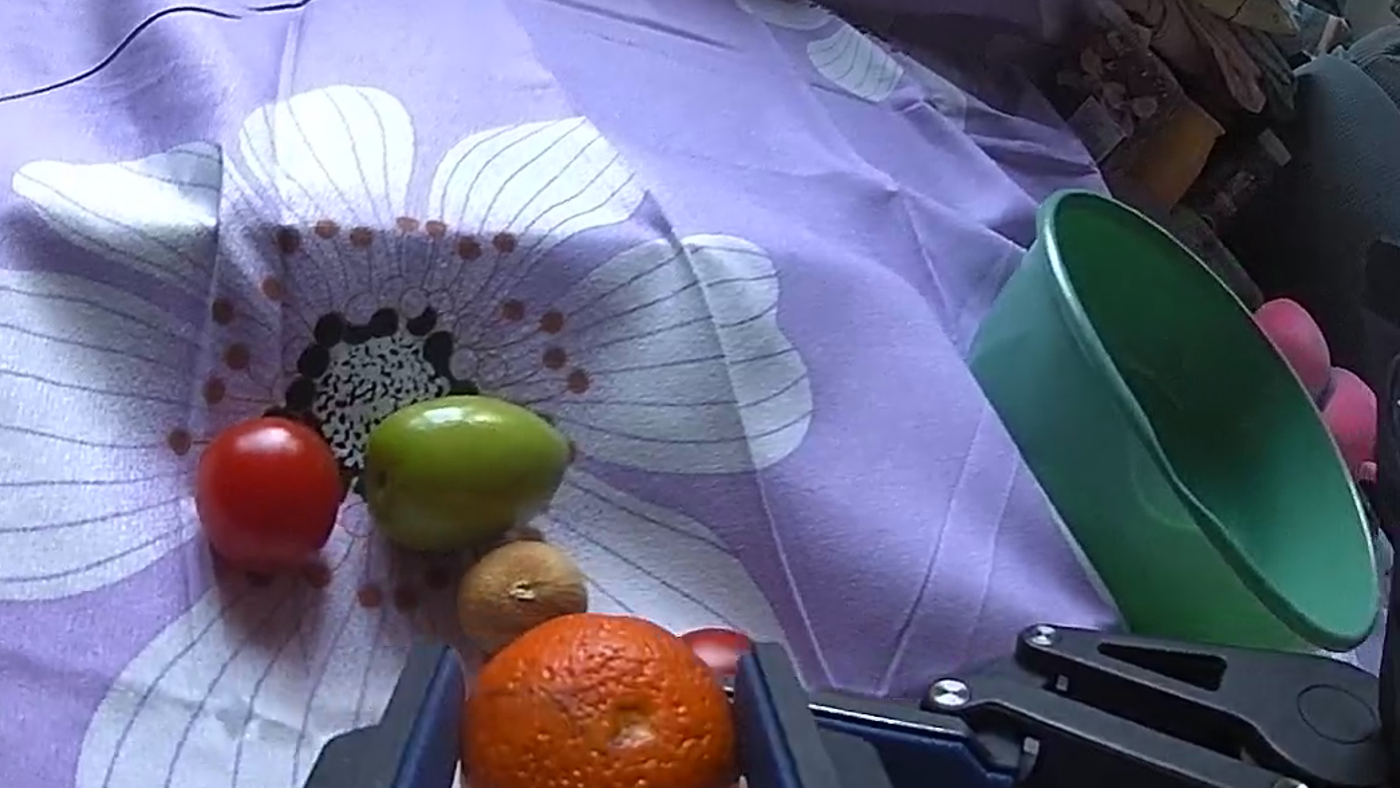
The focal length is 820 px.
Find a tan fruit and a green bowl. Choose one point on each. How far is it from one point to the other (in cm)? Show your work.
Tan fruit: pixel (528, 584), depth ~ 16.1 cm
Green bowl: pixel (1116, 385), depth ~ 19.1 cm
Gap across the image ~ 15.9 cm
Depth gap = 19.1 - 16.1 = 3.0 cm
Total distance = sqrt(gap across the image**2 + depth gap**2) = sqrt(15.9**2 + 3.0**2) = 16.2 cm
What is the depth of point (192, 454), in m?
0.17
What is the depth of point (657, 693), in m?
0.11
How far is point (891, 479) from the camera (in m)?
0.21
